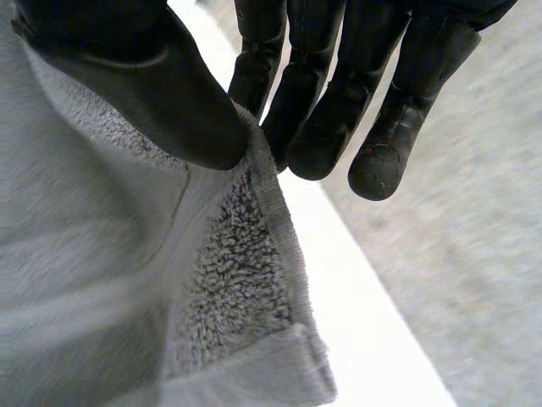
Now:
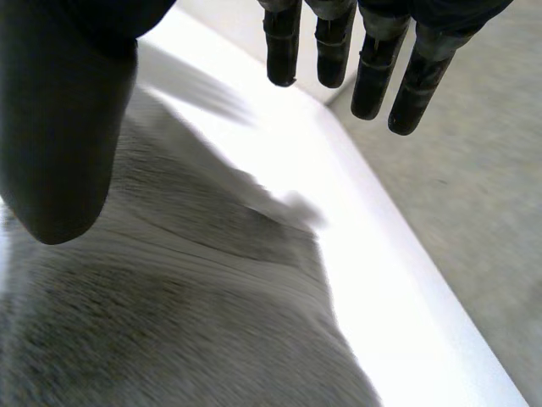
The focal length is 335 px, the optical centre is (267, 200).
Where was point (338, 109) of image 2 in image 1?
[210, 4]
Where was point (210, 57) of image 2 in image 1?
out of view
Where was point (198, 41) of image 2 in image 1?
out of view
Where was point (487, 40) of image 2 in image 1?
out of view
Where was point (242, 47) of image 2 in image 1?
out of view
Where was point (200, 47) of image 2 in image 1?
out of view
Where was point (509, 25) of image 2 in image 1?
out of view
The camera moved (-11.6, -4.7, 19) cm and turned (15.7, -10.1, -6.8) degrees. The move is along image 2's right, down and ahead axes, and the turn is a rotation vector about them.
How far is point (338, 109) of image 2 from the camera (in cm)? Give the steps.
Same point in image 1: (210, 4)
Lens distortion: small
Corrected for the turn = (210, 4) rotated by (-15.7, 10.1, 6.8) degrees = (288, 112)
Disparity in x = 288 − 338 = -50 px
Pixels from centre = 288 − 267 = 21 px
Depth = (focal length × move right − pixels from centre × move ahead) / disparity = (335 × (-11.6) − 21 × 19) / (-50) = (-3886 − 399) / (-50) = -4285 / (-50) = 85.7 cm
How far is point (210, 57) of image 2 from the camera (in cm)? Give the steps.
Same point in image 1: out of view, so can't triangulate
Estimated depth ≈ 51.5 cm
